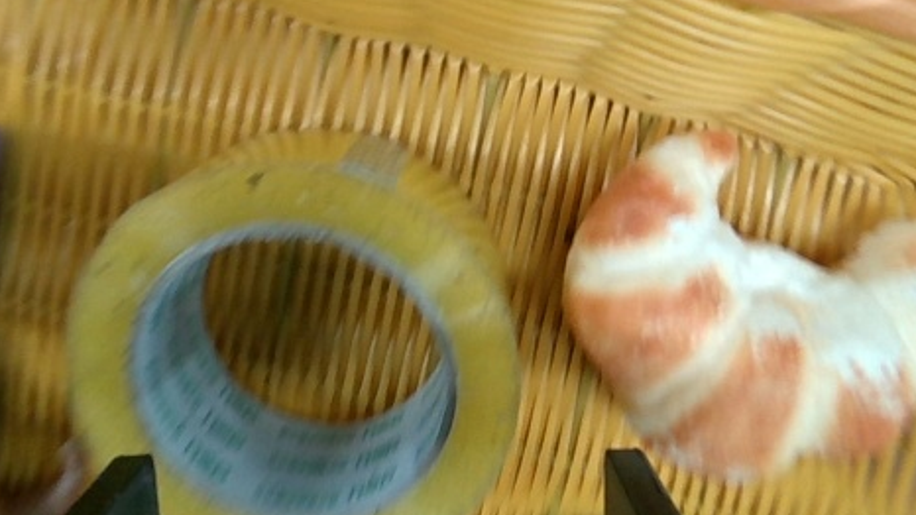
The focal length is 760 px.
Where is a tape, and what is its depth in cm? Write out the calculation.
Pixel: (282, 496)
Edges: (74, 396), (509, 320)
Apparent size = √((509 - 74)² + (396 - 320)²) = 442 px
Physical size ≈ 10.3 cm
Distance = focal length · physical size / apparent size = 760 · 10.3 / 442 = 17.7 cm
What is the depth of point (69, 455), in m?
0.238
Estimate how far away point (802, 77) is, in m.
0.173
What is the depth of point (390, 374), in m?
0.233
